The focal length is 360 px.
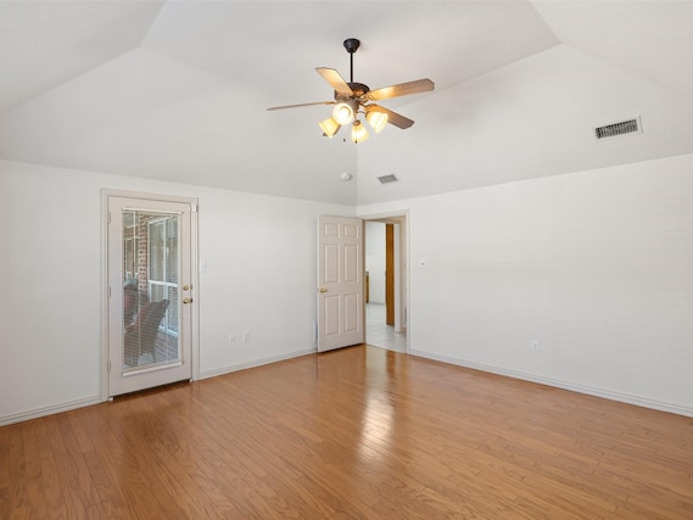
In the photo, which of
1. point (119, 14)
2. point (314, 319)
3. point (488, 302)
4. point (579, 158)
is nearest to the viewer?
point (119, 14)

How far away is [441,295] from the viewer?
5.05 metres

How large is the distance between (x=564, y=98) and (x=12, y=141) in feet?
15.4

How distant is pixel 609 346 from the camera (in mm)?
3623

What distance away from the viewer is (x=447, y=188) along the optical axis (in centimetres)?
482

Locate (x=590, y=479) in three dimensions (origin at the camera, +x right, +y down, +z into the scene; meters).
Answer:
(1.58, 1.43, 2.30)

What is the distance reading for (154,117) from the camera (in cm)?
325

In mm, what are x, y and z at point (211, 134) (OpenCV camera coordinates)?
(-1392, -1292, 3676)

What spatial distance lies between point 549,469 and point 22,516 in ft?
10.6

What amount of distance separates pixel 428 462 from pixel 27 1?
3.35 meters

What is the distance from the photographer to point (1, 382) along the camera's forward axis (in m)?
3.14

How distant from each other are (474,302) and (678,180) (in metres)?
2.38

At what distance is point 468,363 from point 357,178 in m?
3.05

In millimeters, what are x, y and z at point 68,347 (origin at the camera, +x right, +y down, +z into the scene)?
(-2682, 847, 3459)

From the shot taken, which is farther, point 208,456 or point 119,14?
point 208,456

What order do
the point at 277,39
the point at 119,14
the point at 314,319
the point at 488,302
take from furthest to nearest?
the point at 314,319
the point at 488,302
the point at 277,39
the point at 119,14

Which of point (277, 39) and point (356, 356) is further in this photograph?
point (356, 356)

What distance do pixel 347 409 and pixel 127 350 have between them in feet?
7.96

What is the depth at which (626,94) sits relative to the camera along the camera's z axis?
284cm

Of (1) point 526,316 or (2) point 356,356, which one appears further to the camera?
(2) point 356,356

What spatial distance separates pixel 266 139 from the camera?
403cm

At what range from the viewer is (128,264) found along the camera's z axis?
3793mm

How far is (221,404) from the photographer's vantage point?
3567mm
